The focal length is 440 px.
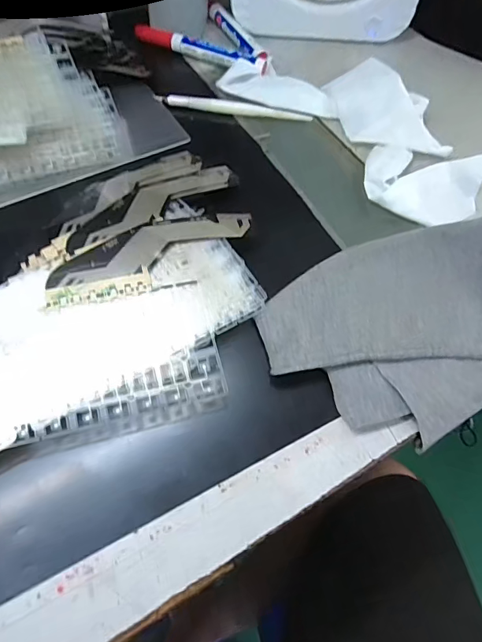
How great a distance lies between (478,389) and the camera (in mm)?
288

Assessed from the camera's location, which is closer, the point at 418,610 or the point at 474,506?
the point at 418,610

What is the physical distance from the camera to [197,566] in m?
0.224

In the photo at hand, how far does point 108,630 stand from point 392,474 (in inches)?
19.08

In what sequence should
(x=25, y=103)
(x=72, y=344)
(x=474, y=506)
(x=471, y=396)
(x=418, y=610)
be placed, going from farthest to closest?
(x=474, y=506)
(x=418, y=610)
(x=25, y=103)
(x=471, y=396)
(x=72, y=344)

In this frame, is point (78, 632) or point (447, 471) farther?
point (447, 471)

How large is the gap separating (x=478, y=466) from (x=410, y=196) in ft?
3.152

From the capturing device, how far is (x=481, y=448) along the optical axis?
1.086 m

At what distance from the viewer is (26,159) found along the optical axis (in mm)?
326

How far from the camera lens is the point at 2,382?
240 mm

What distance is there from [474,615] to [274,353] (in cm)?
44.6

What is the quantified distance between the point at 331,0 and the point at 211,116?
191mm

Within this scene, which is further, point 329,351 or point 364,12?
point 364,12

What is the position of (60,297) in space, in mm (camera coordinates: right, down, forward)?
(-109, -15, 263)

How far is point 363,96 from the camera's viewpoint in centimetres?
40.1

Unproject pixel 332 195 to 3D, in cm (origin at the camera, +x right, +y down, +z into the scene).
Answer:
(7.8, -10.7, 37.1)

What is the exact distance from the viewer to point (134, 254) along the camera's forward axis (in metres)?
0.282

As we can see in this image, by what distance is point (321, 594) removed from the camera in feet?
1.799

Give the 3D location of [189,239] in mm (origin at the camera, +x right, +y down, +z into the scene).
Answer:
(-35, -55, 295)

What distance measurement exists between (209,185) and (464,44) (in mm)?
376

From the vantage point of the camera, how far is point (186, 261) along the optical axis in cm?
28.8

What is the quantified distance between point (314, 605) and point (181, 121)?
0.574 m

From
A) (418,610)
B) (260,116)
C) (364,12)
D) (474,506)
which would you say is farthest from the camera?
(474,506)
